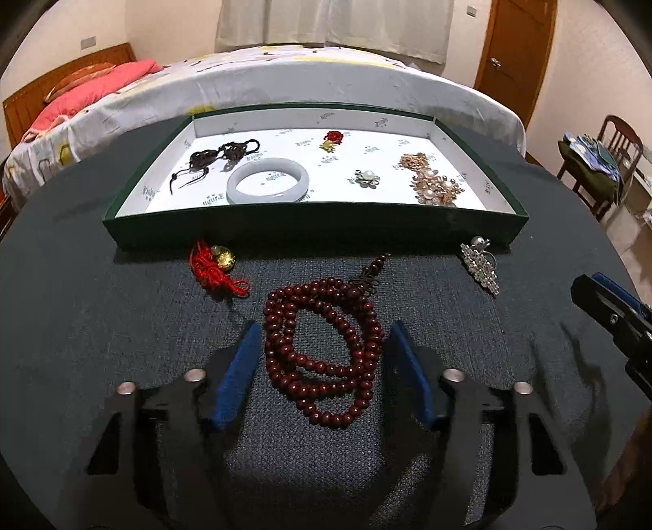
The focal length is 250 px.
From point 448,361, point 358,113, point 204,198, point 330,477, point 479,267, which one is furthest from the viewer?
point 358,113

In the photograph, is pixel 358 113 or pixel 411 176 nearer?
pixel 411 176

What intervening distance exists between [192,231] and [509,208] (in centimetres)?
24.9

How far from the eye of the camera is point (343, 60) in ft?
1.40

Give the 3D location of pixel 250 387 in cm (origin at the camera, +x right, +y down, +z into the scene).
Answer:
(-3.6, 5.8, 10.5)

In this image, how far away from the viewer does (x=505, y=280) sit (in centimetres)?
15.5

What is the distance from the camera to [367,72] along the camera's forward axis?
41.0cm

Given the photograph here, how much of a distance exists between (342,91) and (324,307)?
1.603 ft

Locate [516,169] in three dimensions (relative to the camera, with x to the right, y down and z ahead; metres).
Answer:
(0.305, -0.151, 0.297)

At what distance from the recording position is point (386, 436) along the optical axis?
0.307 ft

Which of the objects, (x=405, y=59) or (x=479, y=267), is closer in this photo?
(x=479, y=267)

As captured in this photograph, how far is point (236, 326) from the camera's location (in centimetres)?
12.4

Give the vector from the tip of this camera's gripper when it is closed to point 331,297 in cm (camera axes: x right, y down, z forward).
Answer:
(0.3, -1.7, 0.5)

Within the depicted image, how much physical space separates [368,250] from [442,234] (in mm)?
55

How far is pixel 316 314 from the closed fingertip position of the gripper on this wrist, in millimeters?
10

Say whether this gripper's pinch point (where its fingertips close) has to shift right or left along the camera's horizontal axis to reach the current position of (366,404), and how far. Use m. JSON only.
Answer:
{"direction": "right", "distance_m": 0.019}

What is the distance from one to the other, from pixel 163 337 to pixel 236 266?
62 millimetres

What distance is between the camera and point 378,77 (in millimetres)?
416

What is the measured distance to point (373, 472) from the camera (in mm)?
82

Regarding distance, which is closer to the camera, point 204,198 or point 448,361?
point 448,361

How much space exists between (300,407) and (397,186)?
0.627ft

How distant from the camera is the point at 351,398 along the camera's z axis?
0.344 ft

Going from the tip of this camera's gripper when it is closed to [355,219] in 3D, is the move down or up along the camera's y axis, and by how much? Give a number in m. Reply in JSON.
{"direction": "up", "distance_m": 0.061}

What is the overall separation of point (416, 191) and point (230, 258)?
6.52 inches

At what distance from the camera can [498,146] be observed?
1.283ft

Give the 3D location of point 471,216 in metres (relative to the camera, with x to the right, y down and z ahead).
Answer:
(0.099, -0.032, 0.149)

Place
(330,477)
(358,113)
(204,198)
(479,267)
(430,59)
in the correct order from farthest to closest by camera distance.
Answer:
(430,59) → (358,113) → (204,198) → (479,267) → (330,477)
